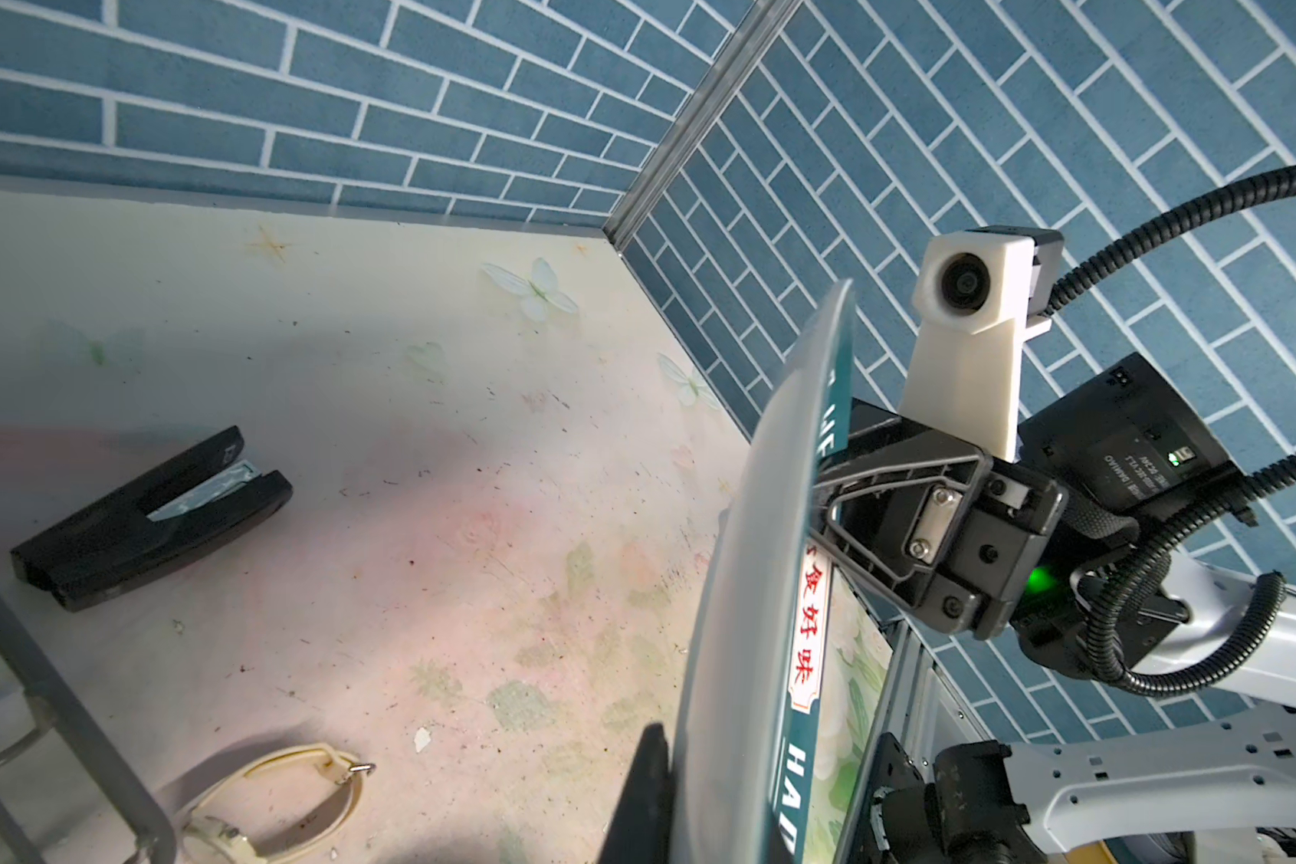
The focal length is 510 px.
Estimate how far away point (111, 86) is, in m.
0.33
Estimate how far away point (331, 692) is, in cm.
28.6
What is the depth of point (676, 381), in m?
0.69
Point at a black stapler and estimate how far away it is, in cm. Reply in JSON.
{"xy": [204, 494], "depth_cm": 27.8}
